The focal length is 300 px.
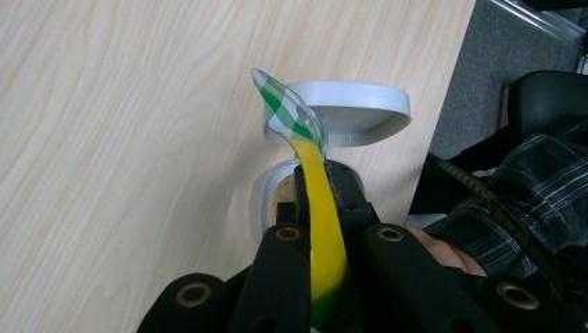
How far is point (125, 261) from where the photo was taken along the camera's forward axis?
271 mm

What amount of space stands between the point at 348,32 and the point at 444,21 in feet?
0.403

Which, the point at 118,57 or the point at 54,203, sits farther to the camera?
the point at 118,57

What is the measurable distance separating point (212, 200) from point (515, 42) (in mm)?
1401

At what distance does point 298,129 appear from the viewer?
10.6cm

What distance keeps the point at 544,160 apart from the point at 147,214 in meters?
0.384

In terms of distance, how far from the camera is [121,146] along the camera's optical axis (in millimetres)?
280

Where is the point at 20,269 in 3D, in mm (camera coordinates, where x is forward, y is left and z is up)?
(257, 235, -90)

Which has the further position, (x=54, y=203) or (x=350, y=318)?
(x=54, y=203)

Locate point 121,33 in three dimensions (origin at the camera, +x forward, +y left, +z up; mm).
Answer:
(291, 167, 129)

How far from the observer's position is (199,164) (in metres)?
0.290

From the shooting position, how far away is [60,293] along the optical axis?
26.0 centimetres

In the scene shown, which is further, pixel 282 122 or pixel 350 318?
pixel 282 122

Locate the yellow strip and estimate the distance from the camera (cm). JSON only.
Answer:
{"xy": [322, 235], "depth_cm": 7.4}

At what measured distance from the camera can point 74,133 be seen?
0.902 feet

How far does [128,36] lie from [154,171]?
0.444ft

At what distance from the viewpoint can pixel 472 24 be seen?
114.7 centimetres

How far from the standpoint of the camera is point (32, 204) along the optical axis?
264 mm
